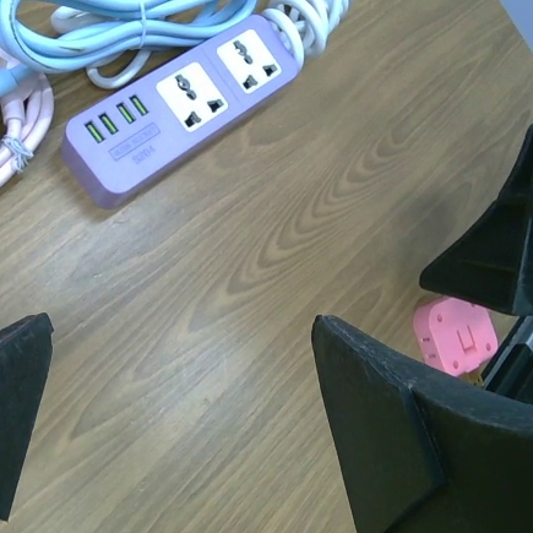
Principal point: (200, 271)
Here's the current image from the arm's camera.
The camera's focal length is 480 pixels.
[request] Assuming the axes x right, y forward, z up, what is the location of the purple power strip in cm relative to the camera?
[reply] [-3.4, 26.7, 7.7]
